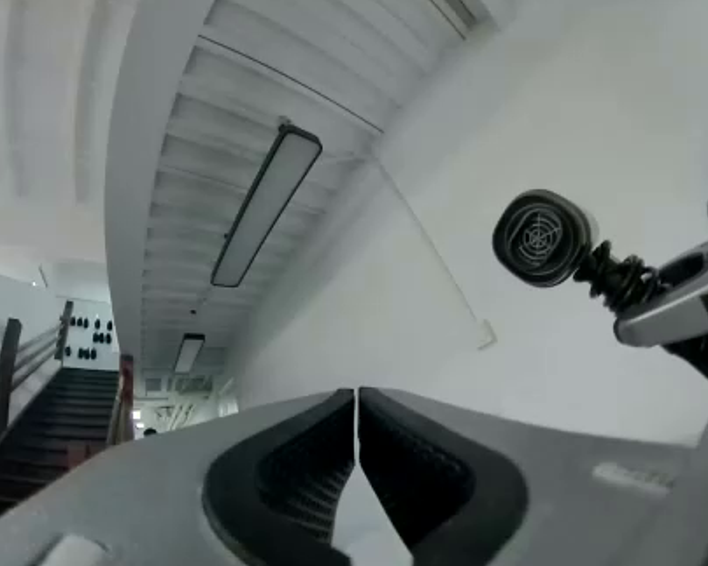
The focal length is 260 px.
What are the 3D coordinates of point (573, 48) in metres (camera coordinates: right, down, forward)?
(0.902, -0.939, 0.634)

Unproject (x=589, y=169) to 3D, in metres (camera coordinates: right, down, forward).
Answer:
(0.804, -0.372, 0.665)

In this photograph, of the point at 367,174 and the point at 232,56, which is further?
the point at 367,174

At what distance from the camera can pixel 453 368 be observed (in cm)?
103.4

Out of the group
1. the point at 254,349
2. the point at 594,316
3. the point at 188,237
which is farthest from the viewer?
the point at 254,349

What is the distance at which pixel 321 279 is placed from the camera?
1.839 m

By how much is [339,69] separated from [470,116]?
27.61 inches

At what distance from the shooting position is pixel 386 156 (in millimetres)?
1447

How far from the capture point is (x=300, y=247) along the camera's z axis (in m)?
2.128

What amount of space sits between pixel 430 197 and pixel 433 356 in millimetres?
737

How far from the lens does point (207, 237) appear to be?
5.837ft

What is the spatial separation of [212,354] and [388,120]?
365.2 cm

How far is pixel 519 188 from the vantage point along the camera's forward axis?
2.847ft

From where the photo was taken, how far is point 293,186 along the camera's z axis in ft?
3.964

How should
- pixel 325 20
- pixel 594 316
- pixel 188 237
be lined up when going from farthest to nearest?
pixel 188 237 → pixel 325 20 → pixel 594 316

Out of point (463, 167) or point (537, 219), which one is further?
point (463, 167)

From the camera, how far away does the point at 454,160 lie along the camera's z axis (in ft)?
3.596

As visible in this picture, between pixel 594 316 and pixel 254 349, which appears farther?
pixel 254 349

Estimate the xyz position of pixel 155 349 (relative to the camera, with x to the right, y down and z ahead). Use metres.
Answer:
(-2.545, 0.899, 2.942)

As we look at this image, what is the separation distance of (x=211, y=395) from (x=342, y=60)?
493.0 centimetres

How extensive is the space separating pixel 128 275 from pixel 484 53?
8.987ft

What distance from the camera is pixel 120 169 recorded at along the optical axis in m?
1.055

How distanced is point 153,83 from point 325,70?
0.824 meters
